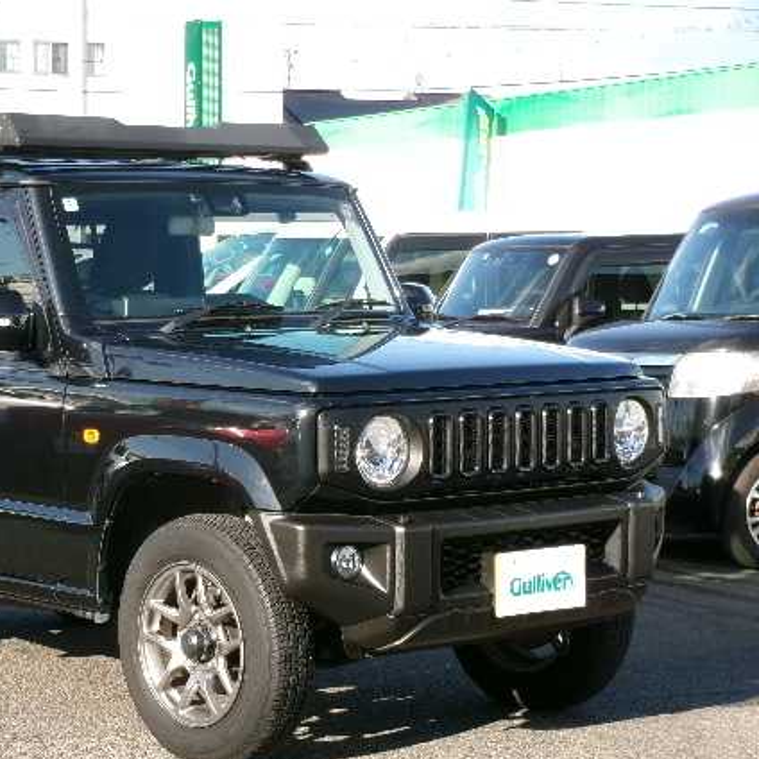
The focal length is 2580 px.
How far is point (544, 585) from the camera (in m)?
6.818
